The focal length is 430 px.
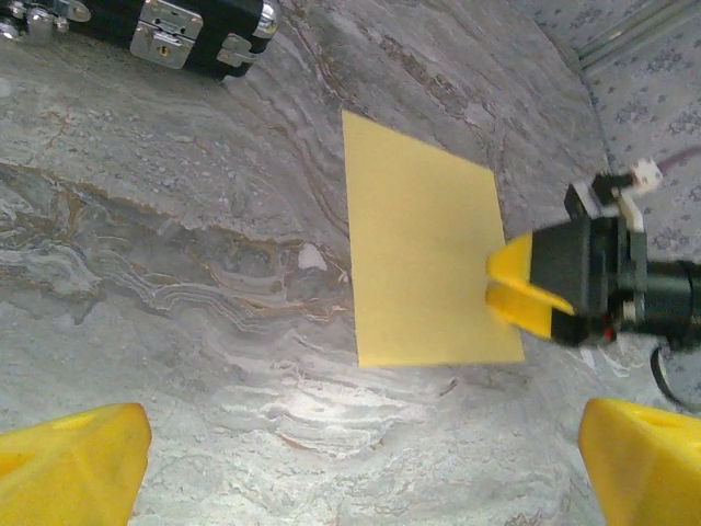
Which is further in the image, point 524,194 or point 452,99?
point 524,194

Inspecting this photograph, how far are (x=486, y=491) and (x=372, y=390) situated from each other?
0.13m

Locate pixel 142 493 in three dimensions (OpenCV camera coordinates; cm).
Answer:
(-9.6, 10.4, 19.2)

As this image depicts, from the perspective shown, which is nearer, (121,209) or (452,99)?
(121,209)

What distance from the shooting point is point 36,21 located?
0.19 m

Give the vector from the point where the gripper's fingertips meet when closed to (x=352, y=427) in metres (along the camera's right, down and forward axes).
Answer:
(-0.004, 0.068, 0.175)

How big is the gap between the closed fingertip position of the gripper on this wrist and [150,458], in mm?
152

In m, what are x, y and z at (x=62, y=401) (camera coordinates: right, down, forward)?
(-0.126, 0.059, 0.183)

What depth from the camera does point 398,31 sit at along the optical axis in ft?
1.36

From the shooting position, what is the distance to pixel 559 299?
10.39 inches

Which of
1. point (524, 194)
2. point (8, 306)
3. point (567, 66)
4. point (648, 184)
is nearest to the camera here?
point (8, 306)

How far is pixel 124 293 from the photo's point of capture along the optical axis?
0.21 metres

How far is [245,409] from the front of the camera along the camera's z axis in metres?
0.23

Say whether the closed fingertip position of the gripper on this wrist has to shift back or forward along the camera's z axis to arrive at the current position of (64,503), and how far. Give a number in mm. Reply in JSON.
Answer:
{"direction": "back", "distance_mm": 24}

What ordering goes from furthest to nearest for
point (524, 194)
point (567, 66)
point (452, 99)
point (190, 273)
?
point (567, 66) > point (524, 194) > point (452, 99) > point (190, 273)

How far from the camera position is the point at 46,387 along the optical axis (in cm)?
18.1

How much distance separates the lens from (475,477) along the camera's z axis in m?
0.32

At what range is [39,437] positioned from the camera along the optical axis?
0.243 feet

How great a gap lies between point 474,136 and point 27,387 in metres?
0.42

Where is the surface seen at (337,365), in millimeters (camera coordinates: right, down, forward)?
(-11, 65, 273)

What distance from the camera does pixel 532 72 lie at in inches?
23.23

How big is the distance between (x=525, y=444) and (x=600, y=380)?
17.5cm

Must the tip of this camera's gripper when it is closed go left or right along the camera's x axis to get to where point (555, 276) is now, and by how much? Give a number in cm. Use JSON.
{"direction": "right", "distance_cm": 12.3}

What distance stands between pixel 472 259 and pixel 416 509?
0.21 metres

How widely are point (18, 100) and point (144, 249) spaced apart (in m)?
0.09

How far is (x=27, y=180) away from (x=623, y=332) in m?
0.36

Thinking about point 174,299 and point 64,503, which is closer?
point 64,503
